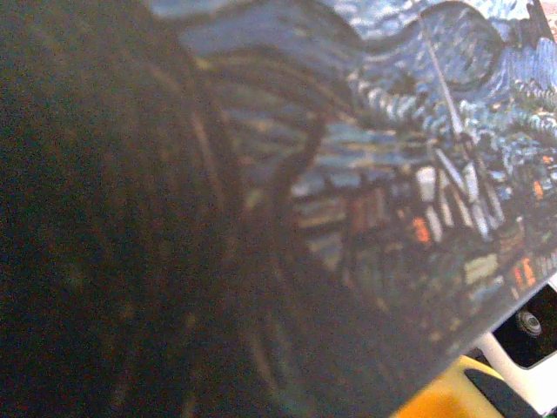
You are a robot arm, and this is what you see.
Input: How far from the camera would you say the surface at <321, 371> is?
Output: About 5.7 centimetres.
